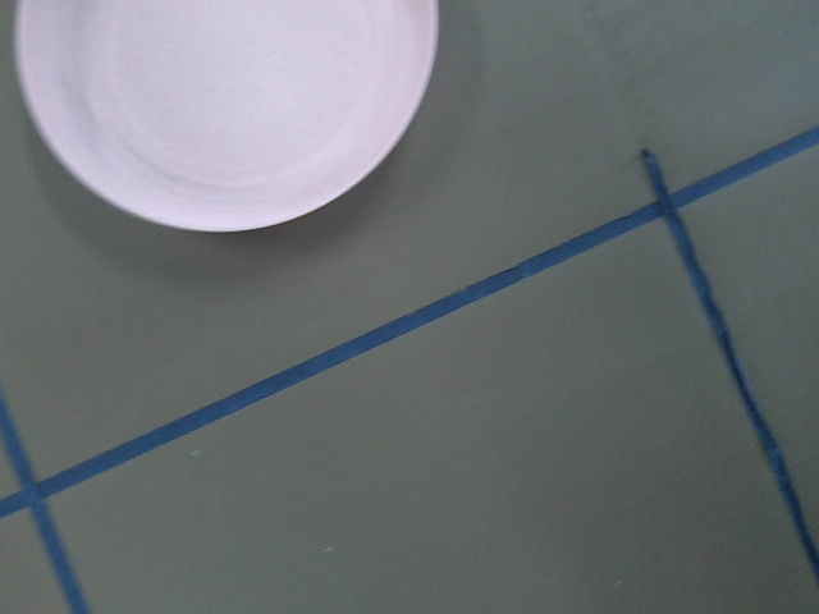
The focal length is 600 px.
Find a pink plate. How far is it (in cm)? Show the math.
Location: (224, 104)
Opposite edges: (31, 115), (413, 115)
Size in the image = 413 - 31 = 382 px
Real size ≈ 21.9 cm
Distance = focal length · real size / size in the image = 600 · 21.9 / 382 = 34.4 cm
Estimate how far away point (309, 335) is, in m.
0.363
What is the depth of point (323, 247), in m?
0.365
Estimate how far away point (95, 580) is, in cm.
35.5
